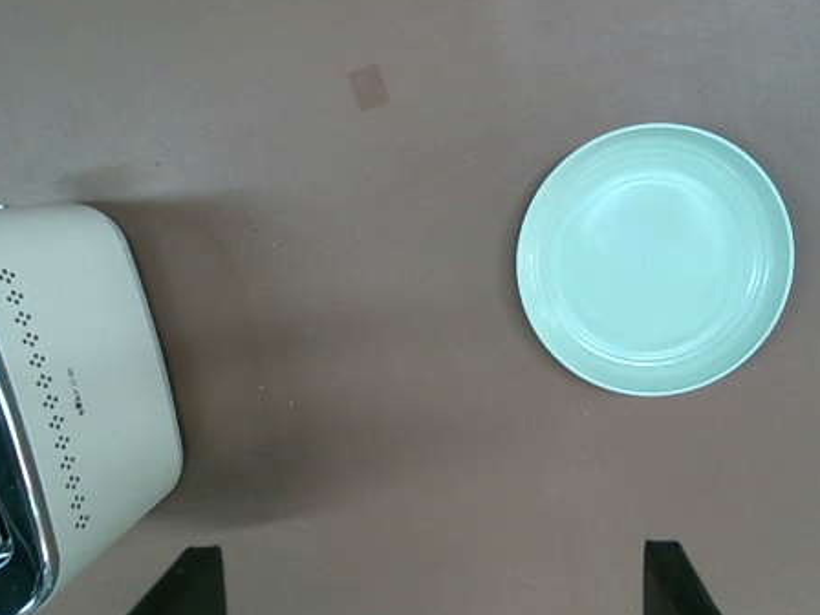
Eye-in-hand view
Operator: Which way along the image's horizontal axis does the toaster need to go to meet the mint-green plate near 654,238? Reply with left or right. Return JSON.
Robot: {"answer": "right"}
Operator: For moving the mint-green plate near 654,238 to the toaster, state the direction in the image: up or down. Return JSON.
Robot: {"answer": "down"}
